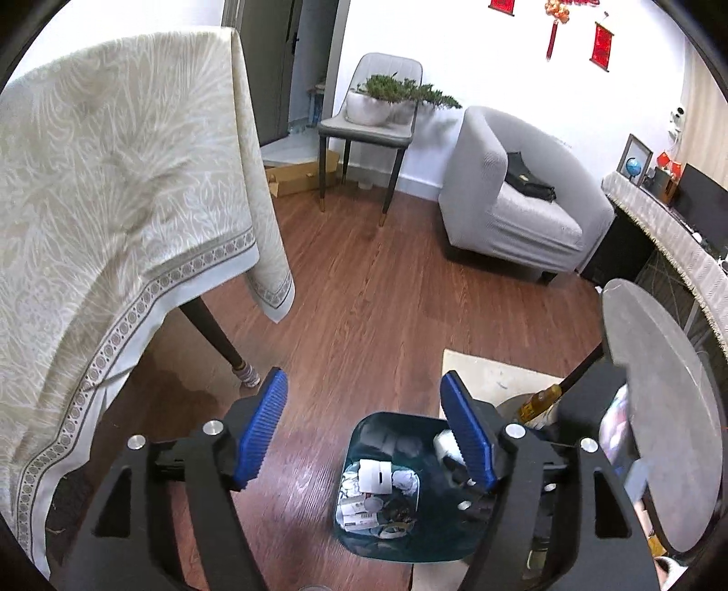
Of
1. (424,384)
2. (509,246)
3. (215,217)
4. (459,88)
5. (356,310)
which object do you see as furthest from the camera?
(459,88)

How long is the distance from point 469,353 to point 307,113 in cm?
304.6

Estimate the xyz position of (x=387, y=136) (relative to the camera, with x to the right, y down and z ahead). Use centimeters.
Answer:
(10.4, -67.7, 100.1)

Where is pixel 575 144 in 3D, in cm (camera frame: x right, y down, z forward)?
(124.0, -91.3, 107.2)

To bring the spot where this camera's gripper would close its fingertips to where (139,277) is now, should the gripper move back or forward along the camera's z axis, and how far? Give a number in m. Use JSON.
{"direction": "forward", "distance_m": 0.070}

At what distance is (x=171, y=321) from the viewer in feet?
2.450

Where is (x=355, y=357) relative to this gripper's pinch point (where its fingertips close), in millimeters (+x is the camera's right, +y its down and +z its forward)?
(-19, 124, 648)

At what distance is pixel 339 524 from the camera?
45.3cm

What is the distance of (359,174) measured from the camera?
1588mm

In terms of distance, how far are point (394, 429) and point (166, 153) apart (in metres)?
0.492

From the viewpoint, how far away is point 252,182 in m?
0.292

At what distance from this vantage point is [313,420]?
633mm

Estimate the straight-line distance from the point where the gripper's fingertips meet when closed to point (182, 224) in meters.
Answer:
0.227

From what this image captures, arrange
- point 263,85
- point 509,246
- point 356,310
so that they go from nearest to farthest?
point 356,310 → point 509,246 → point 263,85

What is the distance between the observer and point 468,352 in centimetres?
84.5

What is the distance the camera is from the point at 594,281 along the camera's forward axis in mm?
1334

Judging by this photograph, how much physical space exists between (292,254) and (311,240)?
0.125m

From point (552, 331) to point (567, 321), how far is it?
0.165 metres

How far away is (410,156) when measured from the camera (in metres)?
1.457

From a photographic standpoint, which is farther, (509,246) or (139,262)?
(509,246)

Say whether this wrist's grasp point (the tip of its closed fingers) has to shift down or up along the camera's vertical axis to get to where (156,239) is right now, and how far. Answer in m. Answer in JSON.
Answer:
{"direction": "up", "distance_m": 0.092}

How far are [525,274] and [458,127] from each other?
875 mm

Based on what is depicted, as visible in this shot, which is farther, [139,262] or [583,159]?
[583,159]

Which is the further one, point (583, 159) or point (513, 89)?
point (583, 159)

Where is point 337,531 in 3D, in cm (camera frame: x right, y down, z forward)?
(-5.2, 48.7, 44.0)

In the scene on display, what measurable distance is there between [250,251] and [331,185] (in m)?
1.354

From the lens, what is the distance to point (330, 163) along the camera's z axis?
1.460 metres
